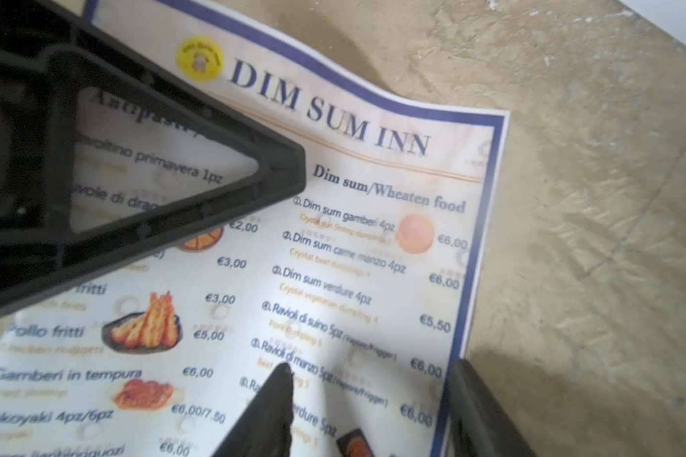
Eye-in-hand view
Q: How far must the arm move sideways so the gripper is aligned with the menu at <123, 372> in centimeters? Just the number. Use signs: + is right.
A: -8.6
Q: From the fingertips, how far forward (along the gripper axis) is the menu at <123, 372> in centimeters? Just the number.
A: 1.4
